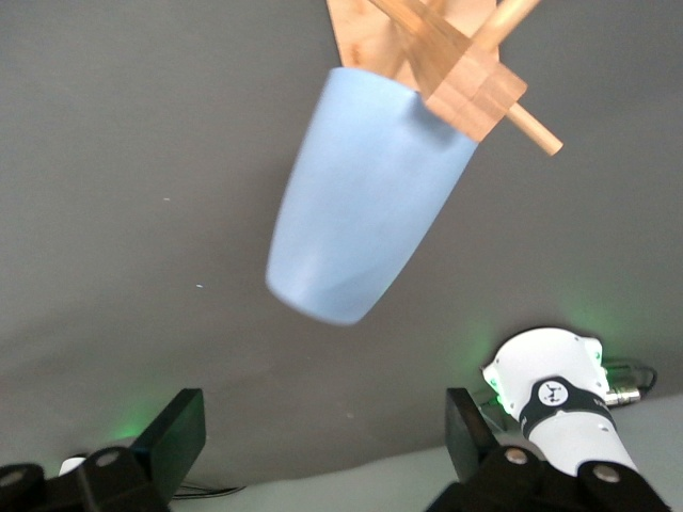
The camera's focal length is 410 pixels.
distance from camera to point (326,171) - 18.2 cm
point (160,192) or the cup at (368,197) nearer camera - the cup at (368,197)
range to point (596,383) - 59.1 cm
point (234,468) camera depth - 96.2 cm
Euclidean point (582,116)–the cup at (368,197) - 41.0 cm
camera proximity point (628,289) vs point (315,300) - point (315,300)
depth to point (582,116) - 46.4 cm
